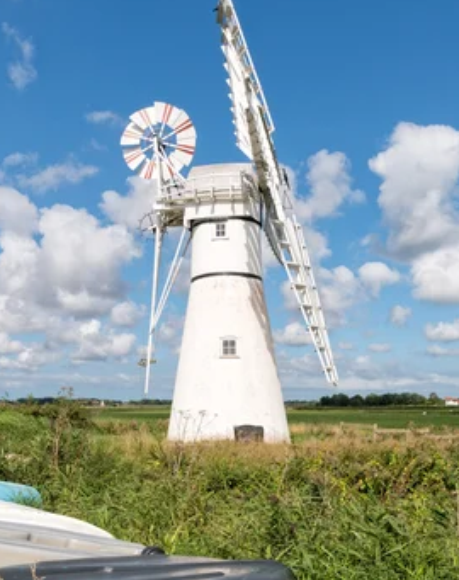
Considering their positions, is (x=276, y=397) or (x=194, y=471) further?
(x=276, y=397)

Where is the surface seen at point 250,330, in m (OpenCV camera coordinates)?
(0.62, 1.21, 20.19)

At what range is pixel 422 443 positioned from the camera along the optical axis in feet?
41.3

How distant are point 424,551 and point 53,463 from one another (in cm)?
759

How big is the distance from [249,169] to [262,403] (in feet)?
24.2

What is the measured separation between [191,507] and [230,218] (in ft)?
44.7

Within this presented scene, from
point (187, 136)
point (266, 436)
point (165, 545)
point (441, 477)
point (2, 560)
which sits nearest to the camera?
point (2, 560)

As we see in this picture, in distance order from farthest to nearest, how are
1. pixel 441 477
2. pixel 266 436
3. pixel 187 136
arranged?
pixel 187 136 > pixel 266 436 > pixel 441 477

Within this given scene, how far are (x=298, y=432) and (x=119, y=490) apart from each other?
1851 cm

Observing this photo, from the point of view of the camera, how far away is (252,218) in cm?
2150

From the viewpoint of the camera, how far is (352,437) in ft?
69.4

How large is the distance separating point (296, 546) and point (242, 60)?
18277 millimetres

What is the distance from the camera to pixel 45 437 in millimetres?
11837

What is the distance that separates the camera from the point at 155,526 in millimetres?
7968

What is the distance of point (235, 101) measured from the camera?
2100 centimetres

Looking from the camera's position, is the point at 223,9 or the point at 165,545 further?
the point at 223,9

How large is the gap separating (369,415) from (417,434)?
39.2 metres

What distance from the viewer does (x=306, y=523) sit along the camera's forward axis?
626 centimetres

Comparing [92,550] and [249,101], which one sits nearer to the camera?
[92,550]

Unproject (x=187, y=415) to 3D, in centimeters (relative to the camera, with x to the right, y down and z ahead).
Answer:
(-123, 370, 1992)

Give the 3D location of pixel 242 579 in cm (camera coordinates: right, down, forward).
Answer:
(9, 196, 456)

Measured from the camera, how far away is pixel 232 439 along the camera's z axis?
1873 cm

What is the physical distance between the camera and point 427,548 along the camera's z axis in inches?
201
